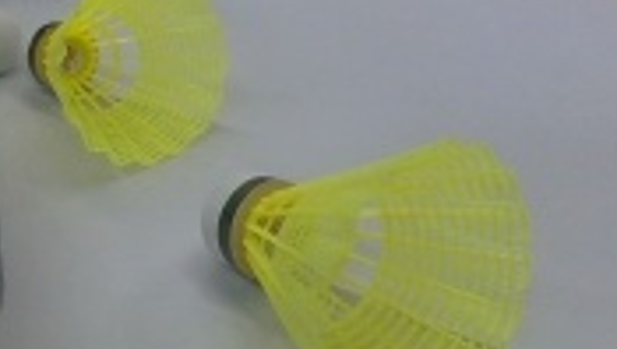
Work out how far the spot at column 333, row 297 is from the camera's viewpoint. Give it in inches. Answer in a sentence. The spot at column 333, row 297 appears at a camera distance of 7.8 inches.
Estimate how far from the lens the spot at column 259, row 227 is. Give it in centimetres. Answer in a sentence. The camera sees the spot at column 259, row 227 at a depth of 18.9 centimetres.
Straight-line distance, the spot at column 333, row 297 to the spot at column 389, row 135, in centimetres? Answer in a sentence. The spot at column 333, row 297 and the spot at column 389, row 135 sit about 9.1 centimetres from each other.
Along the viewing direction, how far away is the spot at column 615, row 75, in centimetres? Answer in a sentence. The spot at column 615, row 75 is at a depth of 32.0 centimetres.
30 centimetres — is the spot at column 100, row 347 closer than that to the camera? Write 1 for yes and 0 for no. 1
